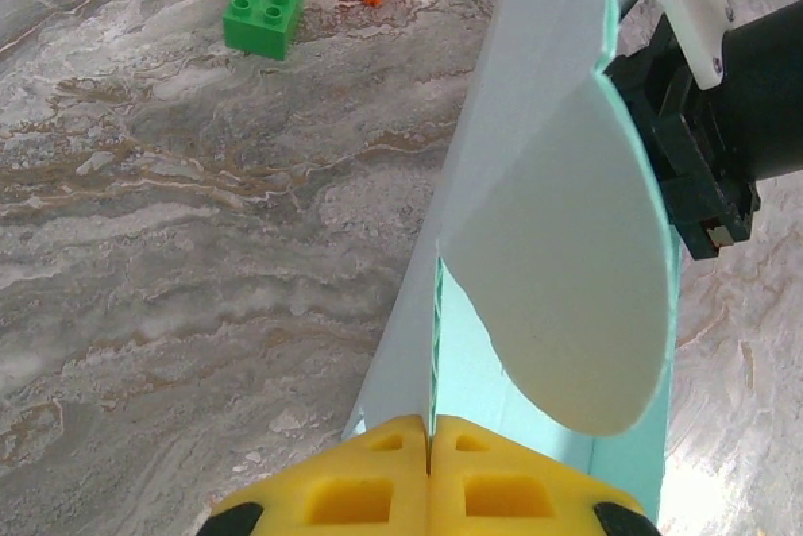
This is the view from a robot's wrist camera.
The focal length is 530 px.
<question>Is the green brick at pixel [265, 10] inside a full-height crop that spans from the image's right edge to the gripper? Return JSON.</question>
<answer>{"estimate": "no"}</answer>
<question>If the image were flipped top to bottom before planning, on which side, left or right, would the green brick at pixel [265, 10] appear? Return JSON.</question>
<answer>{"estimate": "left"}</answer>
